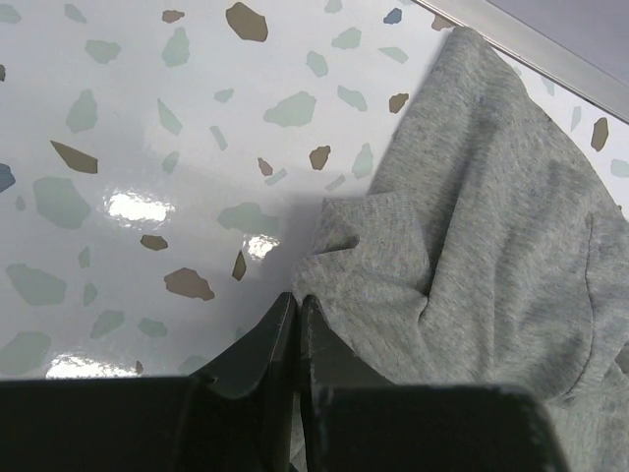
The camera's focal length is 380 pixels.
What's the straight distance from the surface at (432, 135) over to the surface at (178, 233)?
0.126 metres.
Estimate the distance that separates the surface at (514, 45) and the surface at (194, 327).
0.220 metres.
the depth at the surface at (178, 233)?
0.158 metres.
Camera-to-surface at (432, 135) range?
0.186 metres.
Judging by depth only, is the surface at (537, 239) nearer to the viewer than the surface at (344, 219)?
No.
Is the surface at (194, 327) located more distant from the camera compared to the surface at (514, 45)?
No.
